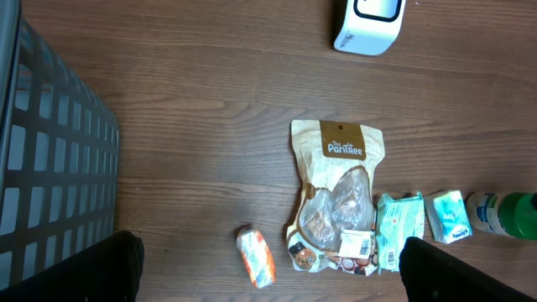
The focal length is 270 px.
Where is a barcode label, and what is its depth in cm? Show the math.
Position in the image: (355, 248)
Edges: (353, 258), (356, 231)
Span in pixels = sqrt((356 - 353)**2 + (258 - 231)**2) = 27 px
Real span ~ 3.9 cm
Depth = focal length * real span / span in pixels = 270 * 3.9 / 27 = 39.0 cm
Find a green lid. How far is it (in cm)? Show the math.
Position in the image: (517, 214)
Edges: (517, 193), (517, 236)
Span in pixels = 236 - 193 = 43 px
Real span ~ 6.1 cm
Depth = focal length * real span / span in pixels = 270 * 6.1 / 43 = 38.3 cm
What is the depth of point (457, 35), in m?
0.494
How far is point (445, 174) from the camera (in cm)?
45.9
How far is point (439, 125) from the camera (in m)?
0.468
